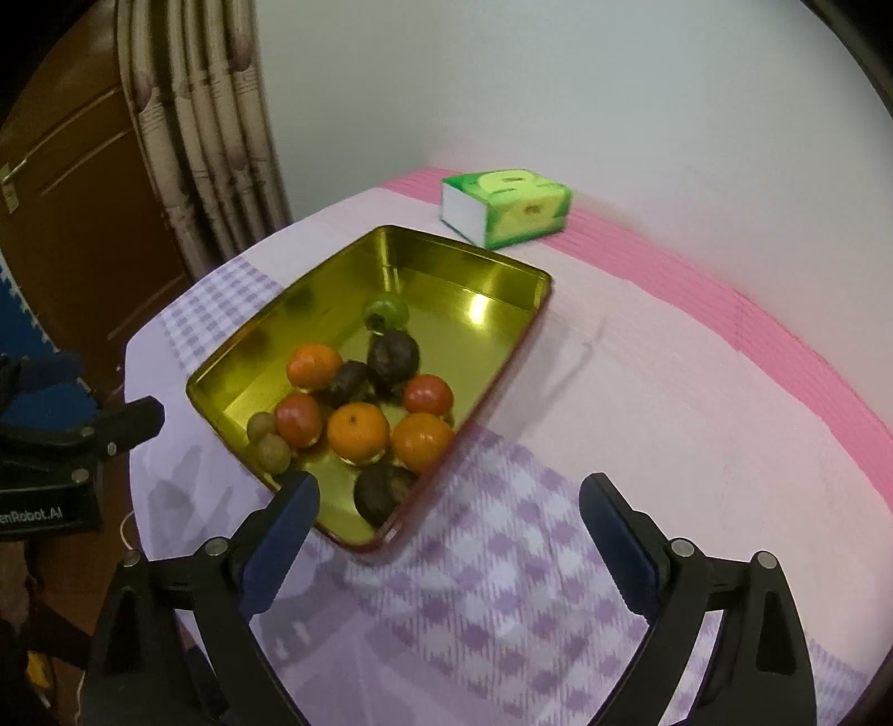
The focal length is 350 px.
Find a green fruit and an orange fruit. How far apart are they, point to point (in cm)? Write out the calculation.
Green fruit: at (385, 311), depth ≈ 25.5 cm
Orange fruit: at (358, 432), depth ≈ 19.3 cm
Difference in the image plane ≈ 8.2 cm
Depth difference = 25.5 − 19.3 = 6.2 cm
Total distance = √(difference in the image plane² + depth difference²) = √(8.2² + 6.2²) = 10.3 cm
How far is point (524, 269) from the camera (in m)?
0.264
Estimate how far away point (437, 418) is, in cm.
19.9
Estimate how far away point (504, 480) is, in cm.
20.3
